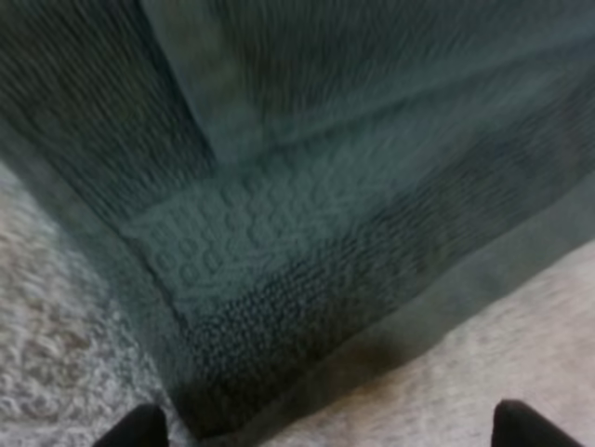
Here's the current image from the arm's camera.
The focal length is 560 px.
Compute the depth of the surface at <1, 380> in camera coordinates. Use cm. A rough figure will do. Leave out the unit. 10
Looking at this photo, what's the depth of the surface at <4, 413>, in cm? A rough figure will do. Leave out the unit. 10
